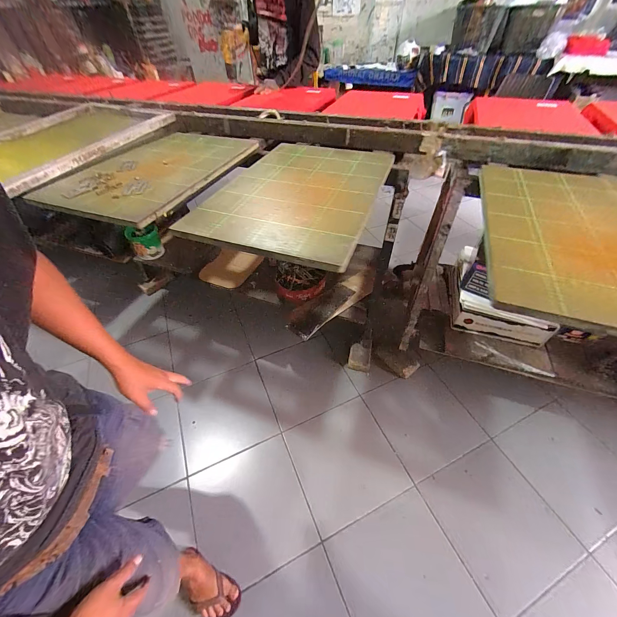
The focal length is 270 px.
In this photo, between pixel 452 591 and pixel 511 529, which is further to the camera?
pixel 511 529

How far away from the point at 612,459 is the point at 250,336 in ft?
5.37

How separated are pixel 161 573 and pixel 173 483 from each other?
60.6cm

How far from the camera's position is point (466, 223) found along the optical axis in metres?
1.91

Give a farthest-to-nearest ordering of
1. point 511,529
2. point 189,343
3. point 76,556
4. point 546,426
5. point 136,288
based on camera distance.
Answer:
1. point 136,288
2. point 189,343
3. point 546,426
4. point 511,529
5. point 76,556

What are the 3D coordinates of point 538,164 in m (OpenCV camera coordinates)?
(0.667, -0.419, 0.789)

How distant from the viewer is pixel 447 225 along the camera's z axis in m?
0.95

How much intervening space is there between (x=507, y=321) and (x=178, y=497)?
144.2 centimetres

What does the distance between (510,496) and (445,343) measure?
59.8cm

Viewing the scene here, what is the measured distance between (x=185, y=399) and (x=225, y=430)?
0.872ft

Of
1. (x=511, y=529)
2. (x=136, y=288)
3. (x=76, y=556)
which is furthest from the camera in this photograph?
(x=136, y=288)

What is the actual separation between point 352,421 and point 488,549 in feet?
1.97

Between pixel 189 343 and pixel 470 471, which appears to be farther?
pixel 189 343

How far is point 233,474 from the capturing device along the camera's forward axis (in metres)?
1.09

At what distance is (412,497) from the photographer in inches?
40.16

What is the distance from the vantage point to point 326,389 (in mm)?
1325

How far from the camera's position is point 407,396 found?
127.7cm

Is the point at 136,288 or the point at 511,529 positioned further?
the point at 136,288

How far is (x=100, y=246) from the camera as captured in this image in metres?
1.54

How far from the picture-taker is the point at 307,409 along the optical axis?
126.2 centimetres

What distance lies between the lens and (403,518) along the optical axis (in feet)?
3.25

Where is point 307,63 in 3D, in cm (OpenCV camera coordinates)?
(-0.5, -122.3, 135.6)

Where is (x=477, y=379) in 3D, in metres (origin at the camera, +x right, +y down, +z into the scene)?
(0.782, 0.330, 1.257)
